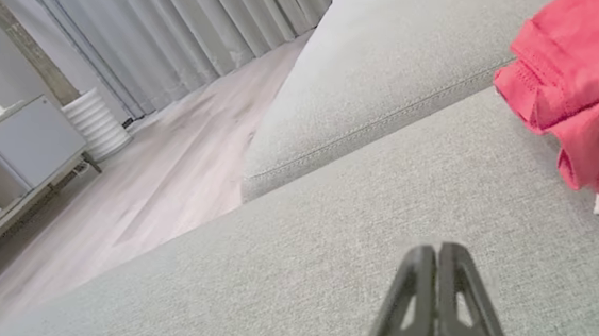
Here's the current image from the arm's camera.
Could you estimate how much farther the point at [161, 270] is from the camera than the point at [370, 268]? Around 0.168 meters
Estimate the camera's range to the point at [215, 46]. Around 3.873 meters
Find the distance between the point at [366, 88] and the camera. Around 0.643 meters
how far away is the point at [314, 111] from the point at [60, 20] Around 3.738 meters
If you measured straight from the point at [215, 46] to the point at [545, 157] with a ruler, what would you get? Around 3.764 meters
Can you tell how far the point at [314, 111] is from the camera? Around 0.676 meters
